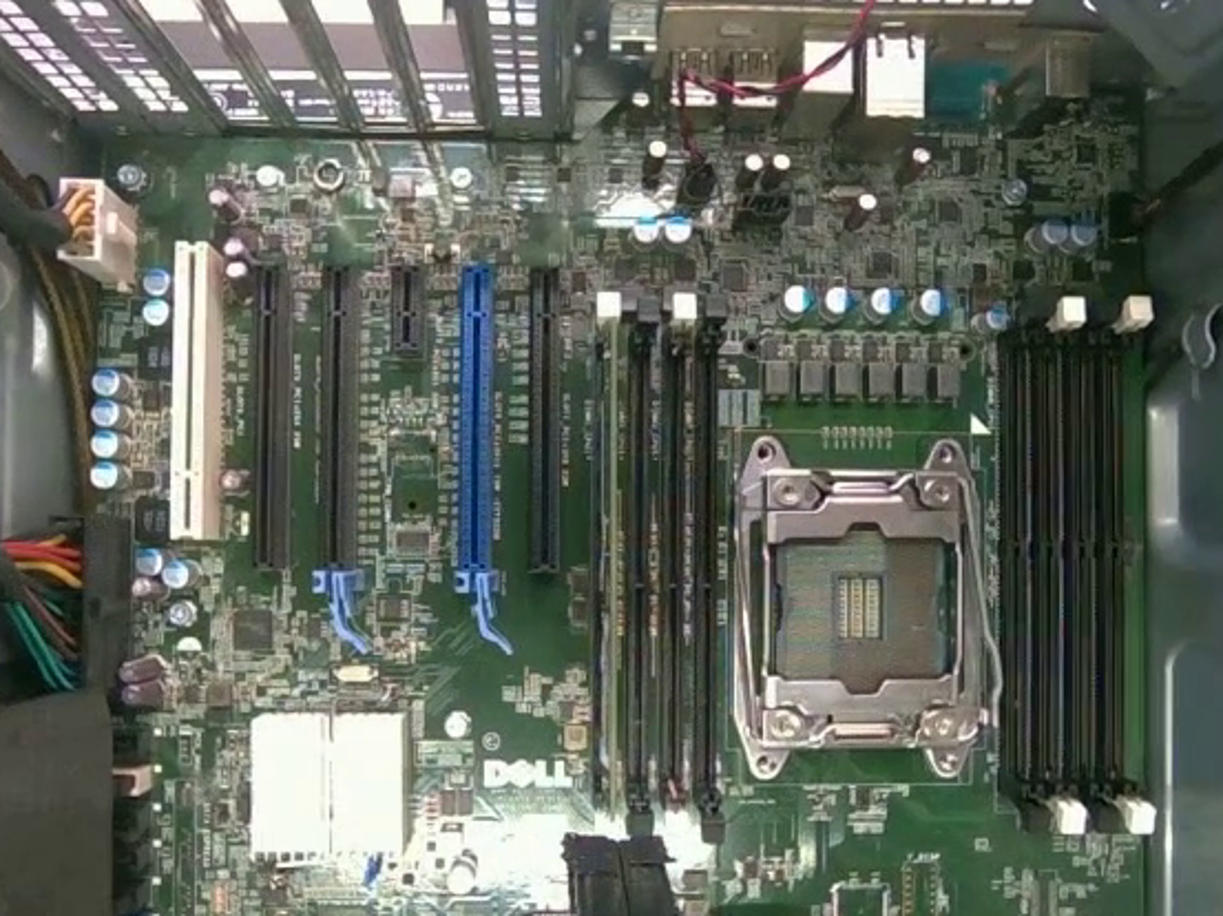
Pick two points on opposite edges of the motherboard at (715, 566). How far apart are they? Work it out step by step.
True span ≈ 31.0 cm
Edges: (135, 575), (1136, 561)
Span in pixels = √((1136 − 135)² + (575 − 561)²) = 1001 px
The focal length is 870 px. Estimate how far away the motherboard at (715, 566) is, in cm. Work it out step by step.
Distance = focal length × true span ÷ span in pixels = 870 × 31.0 ÷ 1001 = 26.9 cm
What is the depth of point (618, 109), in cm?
27.1
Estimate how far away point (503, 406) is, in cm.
27.0
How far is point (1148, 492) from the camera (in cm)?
27.4
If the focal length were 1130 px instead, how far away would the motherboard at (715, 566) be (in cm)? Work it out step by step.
Distance = focal length × true span ÷ span in pixels = 1130 × 31.0 ÷ 1001 = 35.0 cm
